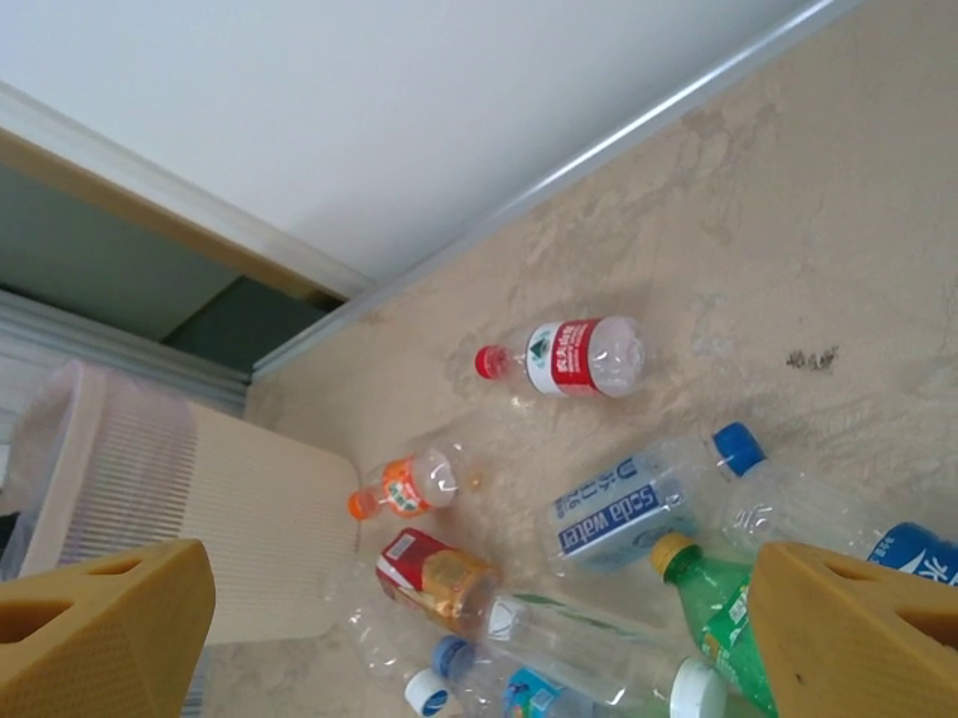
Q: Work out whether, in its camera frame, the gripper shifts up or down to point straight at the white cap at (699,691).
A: Shift down, then it points at the white cap at (699,691).
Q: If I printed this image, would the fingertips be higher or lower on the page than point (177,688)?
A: The fingertips are higher in the image.
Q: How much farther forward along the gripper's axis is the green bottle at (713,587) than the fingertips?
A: 18 cm.
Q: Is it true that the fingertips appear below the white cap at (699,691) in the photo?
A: No.
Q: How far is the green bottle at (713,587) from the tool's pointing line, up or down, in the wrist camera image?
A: Roughly 20 cm down.
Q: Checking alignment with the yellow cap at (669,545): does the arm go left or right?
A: Pretty sure it's right.
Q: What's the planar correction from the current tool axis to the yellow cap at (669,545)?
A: Aligning the claw with the yellow cap at (669,545) in the end effector's frame takes 12 cm right and 21 cm down.
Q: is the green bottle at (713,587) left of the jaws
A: No.
